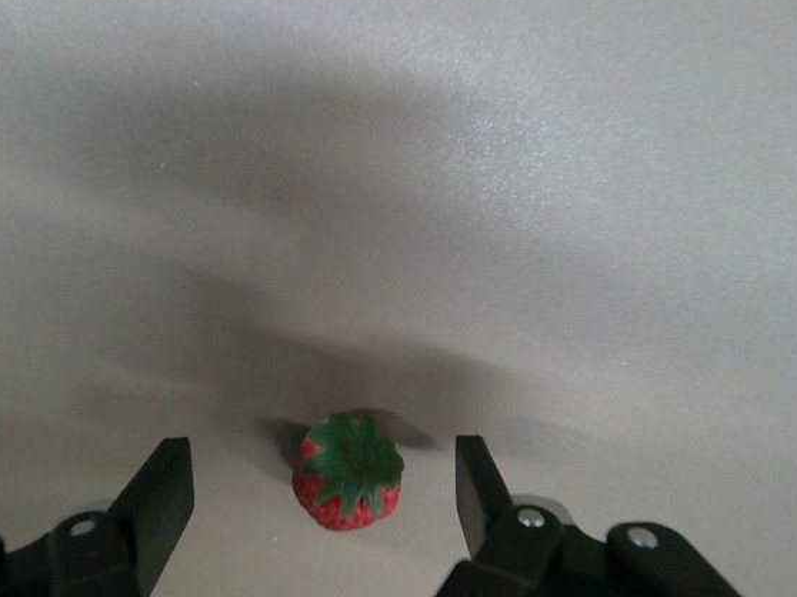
the strawberry sideways distance from gripper: Right: 7 mm.
the strawberry distance to camera: 161 mm.
